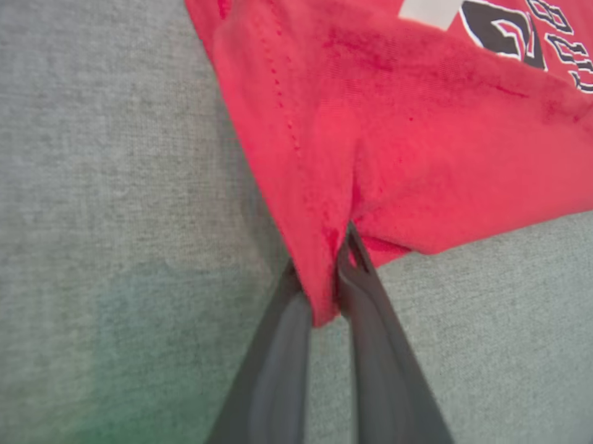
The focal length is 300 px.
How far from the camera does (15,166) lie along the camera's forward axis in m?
0.07

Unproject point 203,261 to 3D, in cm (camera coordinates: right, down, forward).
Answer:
(-2.6, 1.1, 8.5)

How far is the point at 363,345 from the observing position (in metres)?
0.06

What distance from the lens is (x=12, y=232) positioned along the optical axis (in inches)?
2.81

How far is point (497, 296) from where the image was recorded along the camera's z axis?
127 mm

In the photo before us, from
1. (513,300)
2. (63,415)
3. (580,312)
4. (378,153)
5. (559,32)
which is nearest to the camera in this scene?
(63,415)

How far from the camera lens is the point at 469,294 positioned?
0.395 feet

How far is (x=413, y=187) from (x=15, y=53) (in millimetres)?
124

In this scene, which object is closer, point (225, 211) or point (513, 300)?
point (225, 211)

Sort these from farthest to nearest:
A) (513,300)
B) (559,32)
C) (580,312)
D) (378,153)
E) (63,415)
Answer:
(559,32) > (580,312) > (513,300) > (378,153) > (63,415)

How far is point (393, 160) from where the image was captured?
109 mm

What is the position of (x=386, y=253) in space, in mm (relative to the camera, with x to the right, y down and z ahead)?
(33, 11, 107)

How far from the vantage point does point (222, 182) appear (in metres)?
0.09

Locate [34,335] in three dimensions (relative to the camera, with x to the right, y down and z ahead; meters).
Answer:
(-0.060, 0.026, 0.071)

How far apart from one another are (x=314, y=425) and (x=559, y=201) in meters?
0.16

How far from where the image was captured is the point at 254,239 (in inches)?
3.57

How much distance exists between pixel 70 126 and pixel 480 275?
152mm

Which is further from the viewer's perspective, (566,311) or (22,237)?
(566,311)

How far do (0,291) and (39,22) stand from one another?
0.07 m

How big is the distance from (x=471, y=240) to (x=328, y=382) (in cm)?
8.3

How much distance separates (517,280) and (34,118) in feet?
0.61

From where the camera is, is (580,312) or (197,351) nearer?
(197,351)

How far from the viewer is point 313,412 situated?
0.09 metres
